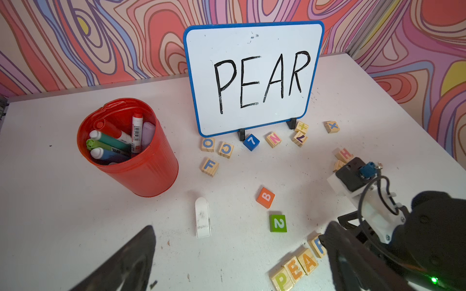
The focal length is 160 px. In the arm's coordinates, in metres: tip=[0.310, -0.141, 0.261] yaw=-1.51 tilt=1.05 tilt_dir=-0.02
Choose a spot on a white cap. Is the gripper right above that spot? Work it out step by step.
White cap: pixel (202, 217)
Where the gripper would land: (214, 250)
Error right in the picture ≈ -0.027 m
Error up in the picture ≈ 0.046 m
Picture right, in the arm's axes = (cos(yaw), sin(yaw)) = (cos(-1.51), sin(-1.51)) = (0.061, -0.998)
Picture up, in the arm's axes = (-sin(yaw), cos(yaw)) = (0.998, 0.061)
Move = error right · picture right + error up · picture up = -0.027 · (0.061, -0.998) + 0.046 · (0.998, 0.061) = (0.044, 0.030) m
New position = tip + move = (0.310, -0.141) + (0.044, 0.030) = (0.354, -0.111) m
Length of the move = √(0.044² + 0.030²) = 0.053 m
Lined up (within 0.02 m)? 0.053 ≥ 0.02, so no
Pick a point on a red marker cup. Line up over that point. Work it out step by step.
Red marker cup: pixel (141, 161)
Where the gripper would land: (214, 250)
Error right in the picture ≈ -0.111 m
Error up in the picture ≈ 0.091 m
Picture right, in the arm's axes = (cos(yaw), sin(yaw)) = (cos(-1.51), sin(-1.51)) = (0.061, -0.998)
Picture up, in the arm's axes = (-sin(yaw), cos(yaw)) = (0.998, 0.061)
Move = error right · picture right + error up · picture up = -0.111 · (0.061, -0.998) + 0.091 · (0.998, 0.061) = (0.084, 0.116) m
New position = tip + move = (0.310, -0.141) + (0.084, 0.116) = (0.394, -0.025) m
Length of the move = √(0.084² + 0.116²) = 0.143 m
Lined up to begin with (within 0.02 m)? 0.143 ≥ 0.02, so no
